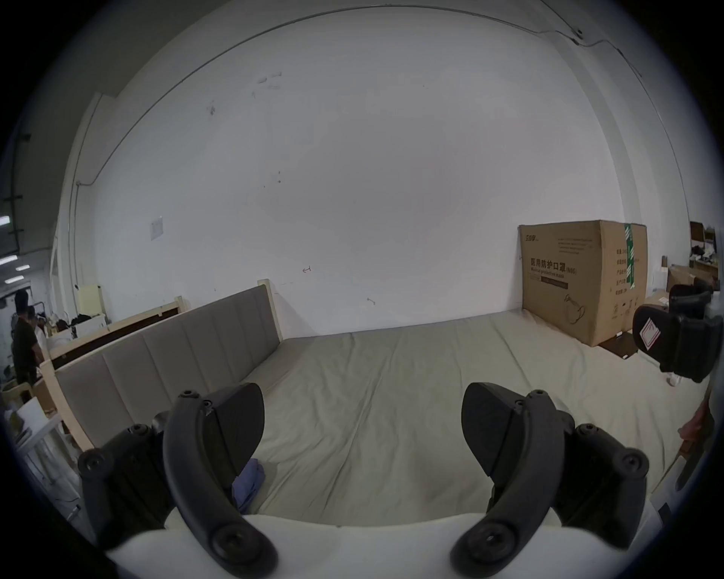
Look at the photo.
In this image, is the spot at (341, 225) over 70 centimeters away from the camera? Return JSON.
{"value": true}

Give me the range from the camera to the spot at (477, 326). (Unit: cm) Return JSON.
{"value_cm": 97.0}

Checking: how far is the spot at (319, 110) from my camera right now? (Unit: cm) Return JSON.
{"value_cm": 97.7}

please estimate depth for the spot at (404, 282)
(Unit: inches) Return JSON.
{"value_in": 44.4}

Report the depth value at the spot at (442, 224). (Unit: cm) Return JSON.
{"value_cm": 104.9}

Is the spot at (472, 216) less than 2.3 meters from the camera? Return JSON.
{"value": true}

